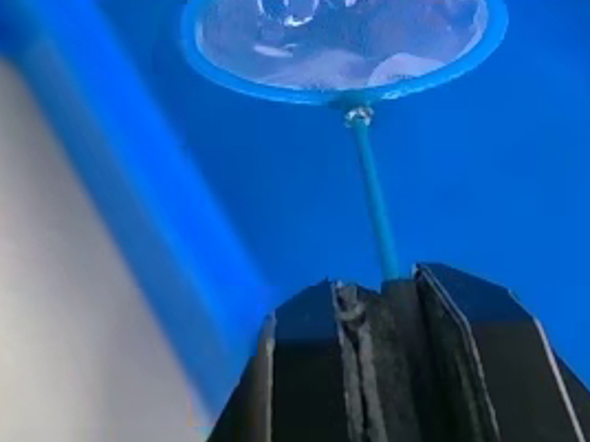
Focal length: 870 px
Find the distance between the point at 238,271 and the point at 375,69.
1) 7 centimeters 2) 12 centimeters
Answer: 1) 7 centimeters
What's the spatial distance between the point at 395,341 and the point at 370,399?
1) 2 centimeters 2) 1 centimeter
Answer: 2) 1 centimeter
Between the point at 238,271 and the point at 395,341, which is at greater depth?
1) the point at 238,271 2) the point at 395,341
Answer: 1) the point at 238,271
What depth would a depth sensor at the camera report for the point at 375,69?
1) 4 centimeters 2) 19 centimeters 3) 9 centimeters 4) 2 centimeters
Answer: 2) 19 centimeters
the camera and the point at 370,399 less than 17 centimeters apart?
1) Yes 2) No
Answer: 1) Yes
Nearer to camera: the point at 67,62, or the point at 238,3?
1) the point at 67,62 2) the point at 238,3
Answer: 1) the point at 67,62
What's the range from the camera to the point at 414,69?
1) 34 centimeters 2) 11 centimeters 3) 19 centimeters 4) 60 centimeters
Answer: 3) 19 centimeters
